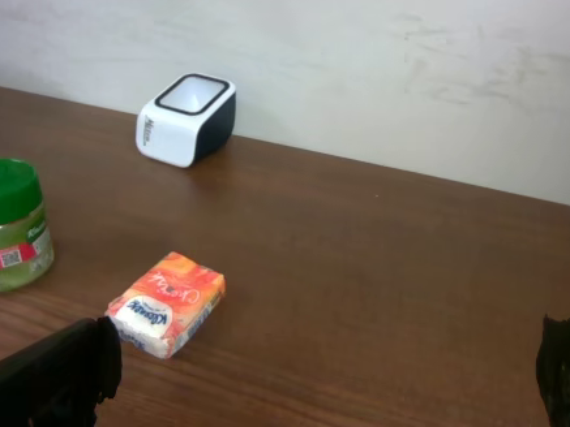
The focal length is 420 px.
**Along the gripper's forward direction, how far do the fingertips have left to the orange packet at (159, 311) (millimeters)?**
158 millimeters

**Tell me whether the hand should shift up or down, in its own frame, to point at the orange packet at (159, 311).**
down

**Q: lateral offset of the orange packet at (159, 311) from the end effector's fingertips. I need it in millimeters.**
left: 110 millimeters

